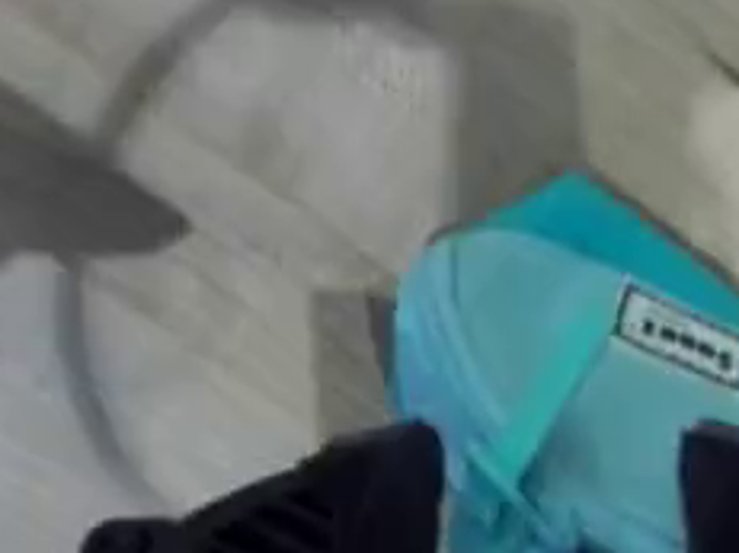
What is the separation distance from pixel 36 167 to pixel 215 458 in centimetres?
8.3

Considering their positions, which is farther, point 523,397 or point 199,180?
point 199,180

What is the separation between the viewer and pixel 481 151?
29.1 centimetres

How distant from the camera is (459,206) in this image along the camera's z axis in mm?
294

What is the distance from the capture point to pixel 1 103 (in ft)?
0.964

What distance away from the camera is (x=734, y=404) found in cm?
25.0

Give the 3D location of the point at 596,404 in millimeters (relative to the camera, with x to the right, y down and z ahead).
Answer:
(45, 26, 230)

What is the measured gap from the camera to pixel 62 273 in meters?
0.302

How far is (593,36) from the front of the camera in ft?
0.931

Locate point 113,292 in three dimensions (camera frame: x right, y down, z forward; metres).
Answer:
(-0.062, 0.004, 0.302)

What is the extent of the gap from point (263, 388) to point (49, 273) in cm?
5.8

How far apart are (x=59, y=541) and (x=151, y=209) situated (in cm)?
9.2

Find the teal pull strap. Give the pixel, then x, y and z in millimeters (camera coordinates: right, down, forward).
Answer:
(497, 452), at (22, 31, 202)

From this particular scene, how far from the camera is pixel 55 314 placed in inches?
11.98

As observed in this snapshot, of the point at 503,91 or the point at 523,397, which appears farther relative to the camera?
the point at 503,91

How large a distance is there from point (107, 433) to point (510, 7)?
14.7 cm

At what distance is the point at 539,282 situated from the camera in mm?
249
